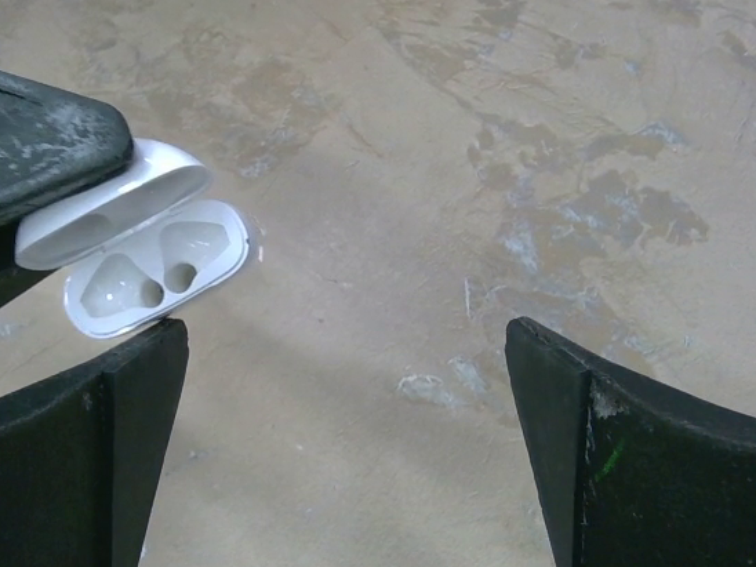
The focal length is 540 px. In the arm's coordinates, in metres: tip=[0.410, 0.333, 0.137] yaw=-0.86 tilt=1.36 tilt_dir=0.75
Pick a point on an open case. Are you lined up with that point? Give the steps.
Open case: pixel (155, 258)
Spot straight below the gripper: (391, 416)
Gap right in the image: about -0.040 m
Gap up in the image: about 0.008 m
Image right, in the arm's axes = (cos(yaw), sin(yaw)) = (cos(-0.86), sin(-0.86)) = (0.652, -0.758)
Image up, in the arm's axes = (-sin(yaw), cos(yaw)) = (0.758, 0.652)
Move = gap right * image right + gap up * image up = -0.040 * (0.652, -0.758) + 0.008 * (0.758, 0.652) = (-0.020, 0.036) m
Goal = tip + move = (0.410, 0.333) + (-0.020, 0.036) = (0.390, 0.369) m
Length of the move = sqrt((-0.020)^2 + 0.036^2) = 0.041 m
Lined up (within 0.02 m)? 0.041 >= 0.02, so no
